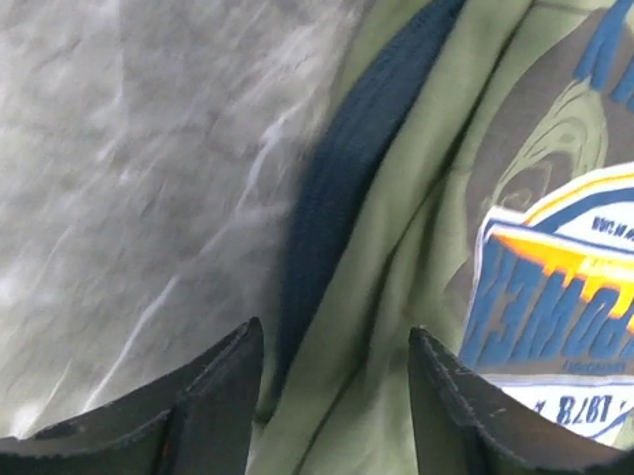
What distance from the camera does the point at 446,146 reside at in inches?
5.50

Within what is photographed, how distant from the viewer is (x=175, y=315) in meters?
0.15

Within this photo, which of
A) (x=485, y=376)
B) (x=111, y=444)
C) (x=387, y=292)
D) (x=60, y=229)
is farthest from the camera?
(x=485, y=376)

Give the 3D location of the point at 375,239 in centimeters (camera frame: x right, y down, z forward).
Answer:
(1.6, 0.1, 14.5)

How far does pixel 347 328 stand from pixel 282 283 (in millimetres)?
23

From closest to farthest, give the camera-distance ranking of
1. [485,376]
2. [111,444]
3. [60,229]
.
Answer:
[111,444]
[60,229]
[485,376]

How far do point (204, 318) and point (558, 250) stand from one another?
11.0 cm

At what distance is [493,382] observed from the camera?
0.18m

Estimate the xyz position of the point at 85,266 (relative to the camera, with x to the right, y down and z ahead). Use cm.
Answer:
(-5.5, 0.7, 13.2)

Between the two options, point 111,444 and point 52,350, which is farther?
point 52,350

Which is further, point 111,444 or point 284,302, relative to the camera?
point 284,302

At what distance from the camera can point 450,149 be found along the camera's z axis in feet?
0.46

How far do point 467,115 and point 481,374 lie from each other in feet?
0.28

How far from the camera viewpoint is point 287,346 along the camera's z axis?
16.5 centimetres

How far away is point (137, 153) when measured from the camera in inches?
4.96

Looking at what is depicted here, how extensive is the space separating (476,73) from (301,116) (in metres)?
0.04

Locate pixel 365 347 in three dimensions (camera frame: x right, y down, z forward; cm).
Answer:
(1.5, 3.3, 16.0)

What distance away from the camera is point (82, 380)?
0.472 feet

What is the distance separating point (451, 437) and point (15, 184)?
0.10 metres

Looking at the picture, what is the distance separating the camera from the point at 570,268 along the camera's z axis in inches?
6.72

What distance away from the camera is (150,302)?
14.3 centimetres

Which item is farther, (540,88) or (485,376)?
(485,376)

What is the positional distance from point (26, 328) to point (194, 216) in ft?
0.16
